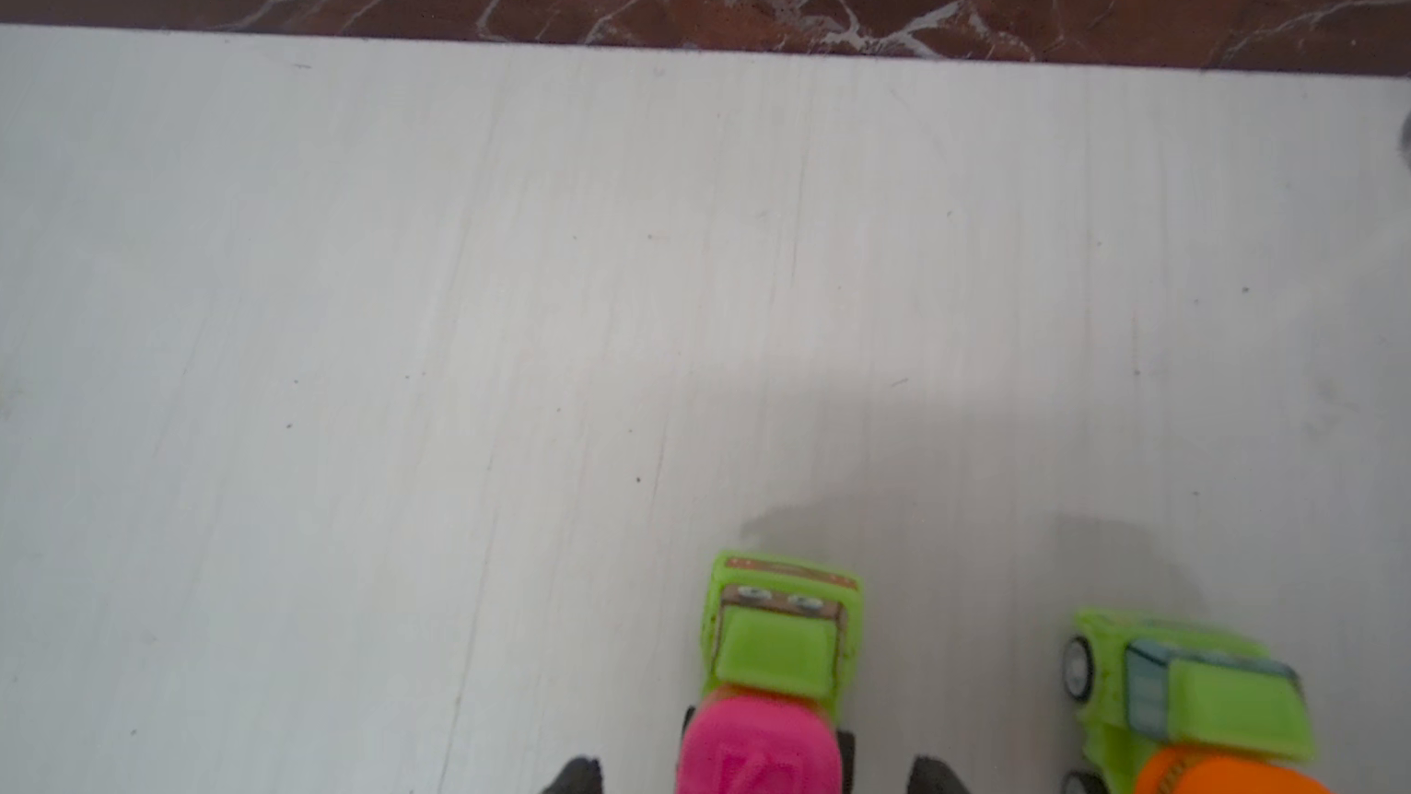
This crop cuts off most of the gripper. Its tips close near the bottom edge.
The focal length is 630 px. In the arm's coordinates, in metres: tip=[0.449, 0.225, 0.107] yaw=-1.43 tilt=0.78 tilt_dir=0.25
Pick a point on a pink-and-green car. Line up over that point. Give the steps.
Pink-and-green car: pixel (763, 776)
Where the gripper would land: (738, 787)
Offset right in the image ≈ 0.004 m
Offset up in the image ≈ 0.001 m
Image right, in the arm's axes = (cos(yaw), sin(yaw)) = (cos(-1.43), sin(-1.43)) = (0.140, -0.990)
Image up, in the arm's axes = (-sin(yaw), cos(yaw)) = (0.990, 0.140)
Move = offset right · image right + offset up · image up = 0.004 · (0.140, -0.990) + 0.001 · (0.990, 0.140) = (0.002, -0.004) m
Target = tip + move = (0.449, 0.225) + (0.002, -0.004) = (0.451, 0.221) m
Distance to move = √(0.002² + (-0.004)²) = 0.004 m
Lined up already (within 0.02 m)? 0.004 < 0.02, so yes
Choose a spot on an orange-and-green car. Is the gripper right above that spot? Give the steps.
Orange-and-green car: pixel (1225, 786)
Where the gripper would land: (738, 787)
Offset right in the image ≈ 0.070 m
Offset up in the image ≈ 0.001 m
Image right, in the arm's axes = (cos(yaw), sin(yaw)) = (cos(-1.43), sin(-1.43)) = (0.140, -0.990)
Image up, in the arm's axes = (-sin(yaw), cos(yaw)) = (0.990, 0.140)
Move = offset right · image right + offset up · image up = 0.070 · (0.140, -0.990) + 0.001 · (0.990, 0.140) = (0.011, -0.069) m
Target = tip + move = (0.449, 0.225) + (0.011, -0.069) = (0.460, 0.156) m
Distance to move = √(0.011² + (-0.069)²) = 0.070 m
Lined up (within 0.02 m)? 0.070 ≥ 0.02, so no
